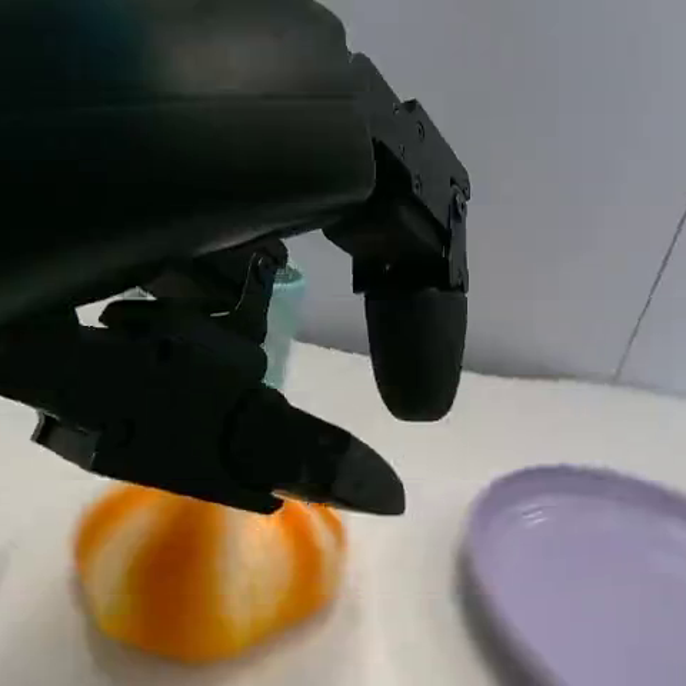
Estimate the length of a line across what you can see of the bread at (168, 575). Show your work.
Actual size ≈ 10.9 cm
Opposite edges: (73, 567), (338, 590)
Size in the image = √((338 − 73)² + (590 − 567)²) = 266 px
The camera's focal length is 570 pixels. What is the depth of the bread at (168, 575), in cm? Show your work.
Depth = focal length × actual size / size in the image = 570 × 10.9 / 266 = 23.4 cm
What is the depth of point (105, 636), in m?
0.203
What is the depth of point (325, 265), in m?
0.566
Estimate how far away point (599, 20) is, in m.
0.479
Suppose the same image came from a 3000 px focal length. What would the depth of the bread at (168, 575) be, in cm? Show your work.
Depth = focal length × actual size / size in the image = 3000 × 10.9 / 266 = 122.9 cm
